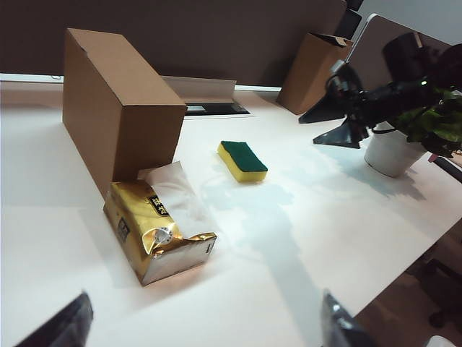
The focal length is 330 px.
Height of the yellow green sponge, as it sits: 29 millimeters
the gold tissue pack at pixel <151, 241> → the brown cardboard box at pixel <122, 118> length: 155 millimeters
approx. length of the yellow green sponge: 117 millimeters
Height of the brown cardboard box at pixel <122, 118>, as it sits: 176 millimeters
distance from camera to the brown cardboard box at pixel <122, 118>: 403 millimeters
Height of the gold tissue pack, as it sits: 64 millimeters
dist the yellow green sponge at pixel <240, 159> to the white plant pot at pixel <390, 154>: 481 millimeters
